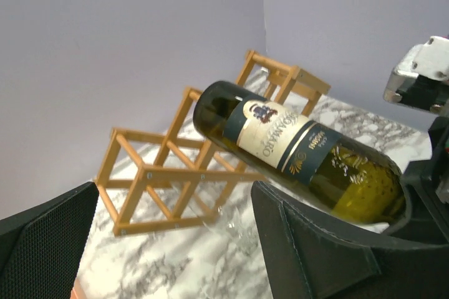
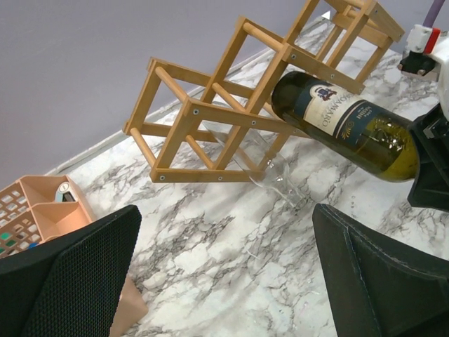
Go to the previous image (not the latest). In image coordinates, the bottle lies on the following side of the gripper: right.
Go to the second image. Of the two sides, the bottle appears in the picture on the right.
